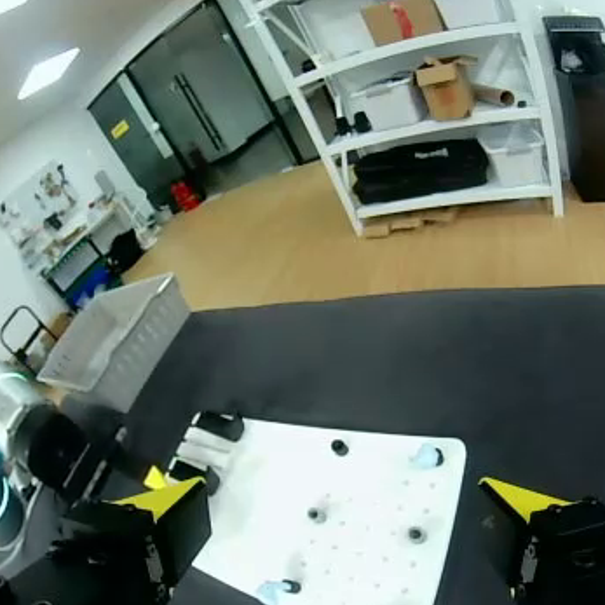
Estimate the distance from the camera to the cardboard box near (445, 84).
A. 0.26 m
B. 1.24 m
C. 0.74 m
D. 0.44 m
B
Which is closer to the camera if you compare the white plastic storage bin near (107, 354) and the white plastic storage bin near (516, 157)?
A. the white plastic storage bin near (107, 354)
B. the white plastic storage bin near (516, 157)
A
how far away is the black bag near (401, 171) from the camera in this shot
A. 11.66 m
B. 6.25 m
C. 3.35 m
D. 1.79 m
D
